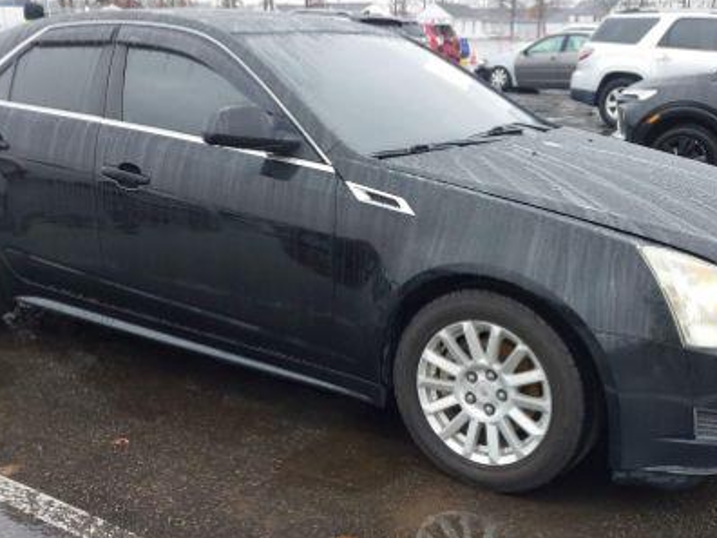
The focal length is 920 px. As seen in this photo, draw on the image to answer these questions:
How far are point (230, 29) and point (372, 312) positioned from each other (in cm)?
144

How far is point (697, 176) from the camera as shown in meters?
3.84

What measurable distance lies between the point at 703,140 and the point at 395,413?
5609 mm

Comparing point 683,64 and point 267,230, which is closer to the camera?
point 267,230

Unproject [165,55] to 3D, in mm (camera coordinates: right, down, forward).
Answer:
(-843, -932, 4143)

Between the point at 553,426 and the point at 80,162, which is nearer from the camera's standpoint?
the point at 553,426

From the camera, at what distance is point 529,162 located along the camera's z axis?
369 centimetres

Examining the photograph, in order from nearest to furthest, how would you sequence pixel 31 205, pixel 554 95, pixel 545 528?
pixel 545 528 → pixel 31 205 → pixel 554 95

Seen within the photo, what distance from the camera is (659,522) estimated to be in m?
3.16

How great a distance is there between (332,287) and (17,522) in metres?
1.39

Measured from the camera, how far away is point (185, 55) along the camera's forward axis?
406 cm

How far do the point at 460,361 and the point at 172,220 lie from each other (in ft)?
4.64

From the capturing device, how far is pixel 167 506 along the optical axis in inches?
129

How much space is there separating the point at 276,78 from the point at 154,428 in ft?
5.05

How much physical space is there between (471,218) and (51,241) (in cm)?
221

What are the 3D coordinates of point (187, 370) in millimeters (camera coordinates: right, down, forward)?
(-844, 502, 4567)

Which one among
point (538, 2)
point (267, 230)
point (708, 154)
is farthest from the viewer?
point (538, 2)

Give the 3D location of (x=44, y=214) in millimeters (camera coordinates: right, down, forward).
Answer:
(-1479, -252, 4428)

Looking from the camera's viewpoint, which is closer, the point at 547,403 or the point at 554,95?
the point at 547,403

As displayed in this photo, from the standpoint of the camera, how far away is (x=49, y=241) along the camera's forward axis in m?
4.45

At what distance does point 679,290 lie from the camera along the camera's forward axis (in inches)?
115

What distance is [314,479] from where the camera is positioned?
345 cm

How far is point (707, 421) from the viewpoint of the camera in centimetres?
294
